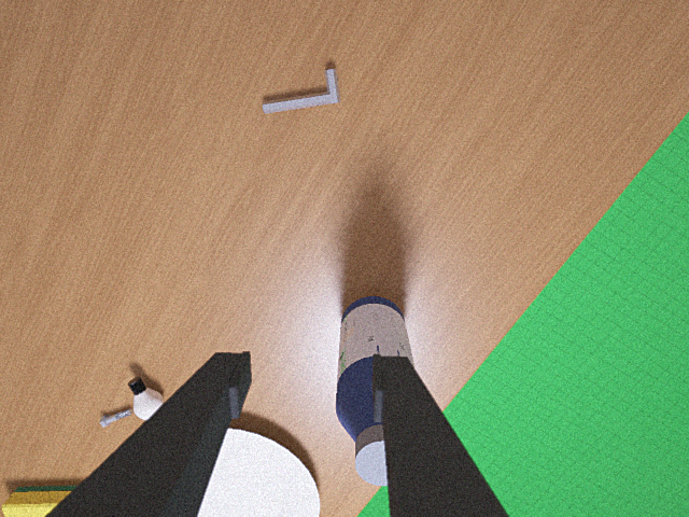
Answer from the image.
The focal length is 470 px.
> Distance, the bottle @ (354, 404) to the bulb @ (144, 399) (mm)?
225
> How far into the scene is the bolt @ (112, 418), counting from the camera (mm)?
429
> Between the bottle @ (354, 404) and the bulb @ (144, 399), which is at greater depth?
bulb
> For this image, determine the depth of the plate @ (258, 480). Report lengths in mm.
454
